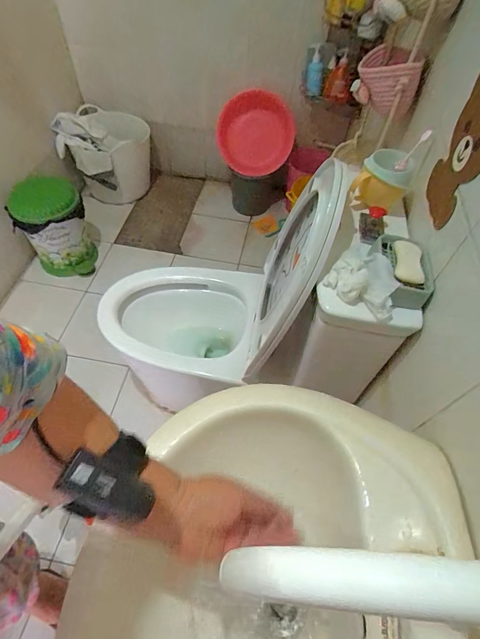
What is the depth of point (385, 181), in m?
0.642
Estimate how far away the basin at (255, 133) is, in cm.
168.3
